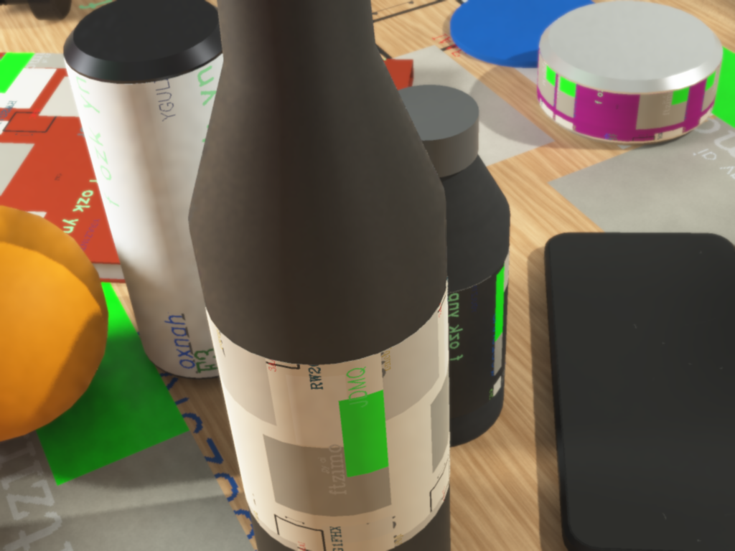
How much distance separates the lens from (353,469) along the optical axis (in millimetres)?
266

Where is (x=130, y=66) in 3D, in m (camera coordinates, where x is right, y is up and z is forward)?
(-0.069, 0.061, 0.313)

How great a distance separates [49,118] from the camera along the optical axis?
52.7 cm

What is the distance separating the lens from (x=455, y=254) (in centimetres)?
31.4

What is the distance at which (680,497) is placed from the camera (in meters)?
0.34

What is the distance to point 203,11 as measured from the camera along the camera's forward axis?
33.5cm

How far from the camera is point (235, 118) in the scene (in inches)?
8.62

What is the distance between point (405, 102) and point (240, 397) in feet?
0.34

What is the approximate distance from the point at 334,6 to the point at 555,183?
29.2 cm

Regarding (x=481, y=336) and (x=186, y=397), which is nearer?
(x=481, y=336)

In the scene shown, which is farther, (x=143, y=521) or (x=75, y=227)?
(x=75, y=227)

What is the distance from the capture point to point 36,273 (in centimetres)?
34.7

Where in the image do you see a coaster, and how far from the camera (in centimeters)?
(507,29), 58.3 centimeters

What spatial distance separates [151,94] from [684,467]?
0.20 m

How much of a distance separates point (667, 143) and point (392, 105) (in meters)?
0.31

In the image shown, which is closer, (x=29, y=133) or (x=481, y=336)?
(x=481, y=336)

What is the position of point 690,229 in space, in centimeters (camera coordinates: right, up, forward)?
(13.6, 2.0, 45.1)

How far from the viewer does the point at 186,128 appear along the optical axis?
0.33 meters
